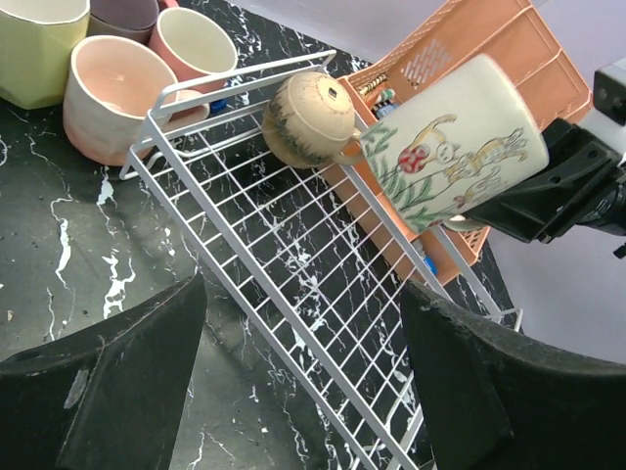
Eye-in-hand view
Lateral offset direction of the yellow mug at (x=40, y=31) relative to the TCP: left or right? left
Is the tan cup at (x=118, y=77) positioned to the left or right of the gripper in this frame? left
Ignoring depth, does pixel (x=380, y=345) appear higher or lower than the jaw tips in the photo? lower
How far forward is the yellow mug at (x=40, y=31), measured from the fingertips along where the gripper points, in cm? 21.1 cm
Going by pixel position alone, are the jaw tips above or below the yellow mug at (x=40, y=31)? below
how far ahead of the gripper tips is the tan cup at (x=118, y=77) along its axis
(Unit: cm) 25.9 cm
